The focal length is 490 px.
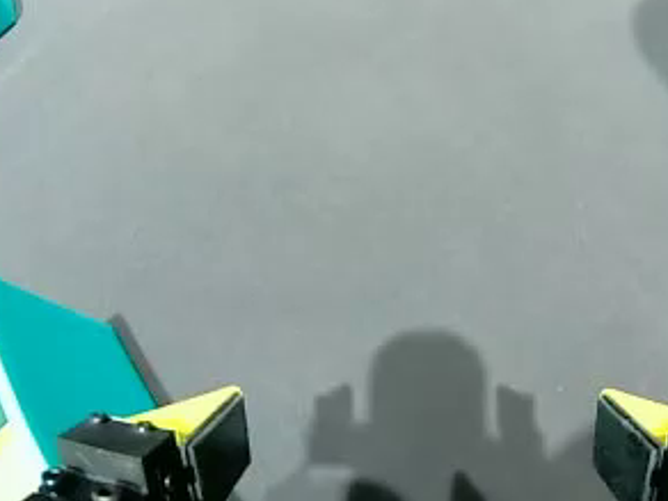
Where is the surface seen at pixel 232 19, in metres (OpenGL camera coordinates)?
(-0.098, 0.198, -0.387)

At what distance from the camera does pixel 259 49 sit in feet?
1.222

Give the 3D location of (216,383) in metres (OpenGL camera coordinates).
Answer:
(-0.077, -0.083, -0.293)

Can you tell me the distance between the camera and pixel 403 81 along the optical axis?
1.141 ft

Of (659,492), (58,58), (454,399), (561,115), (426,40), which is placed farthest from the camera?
(58,58)

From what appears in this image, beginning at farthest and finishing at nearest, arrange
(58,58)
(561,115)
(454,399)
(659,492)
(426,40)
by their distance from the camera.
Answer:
(58,58) > (426,40) > (561,115) > (454,399) > (659,492)

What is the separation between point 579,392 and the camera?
0.870 feet

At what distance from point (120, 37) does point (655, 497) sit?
0.491 meters

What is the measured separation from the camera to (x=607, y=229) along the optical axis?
29.5cm

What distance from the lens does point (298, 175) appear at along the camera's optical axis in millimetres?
332

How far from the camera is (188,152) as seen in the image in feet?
1.139

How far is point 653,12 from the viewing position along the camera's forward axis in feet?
1.160

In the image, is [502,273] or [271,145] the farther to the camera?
[271,145]

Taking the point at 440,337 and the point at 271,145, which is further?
the point at 271,145

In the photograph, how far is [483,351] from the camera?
28.1 centimetres

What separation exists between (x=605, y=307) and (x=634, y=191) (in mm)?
95

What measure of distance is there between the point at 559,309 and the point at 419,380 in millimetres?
100

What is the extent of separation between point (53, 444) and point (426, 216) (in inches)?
10.02

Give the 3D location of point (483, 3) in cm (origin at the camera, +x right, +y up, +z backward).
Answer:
(12.2, 21.7, -36.9)

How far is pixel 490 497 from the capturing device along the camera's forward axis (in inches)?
9.96

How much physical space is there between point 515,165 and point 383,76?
122 millimetres

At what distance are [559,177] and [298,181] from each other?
0.183 meters

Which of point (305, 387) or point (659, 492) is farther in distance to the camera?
point (305, 387)
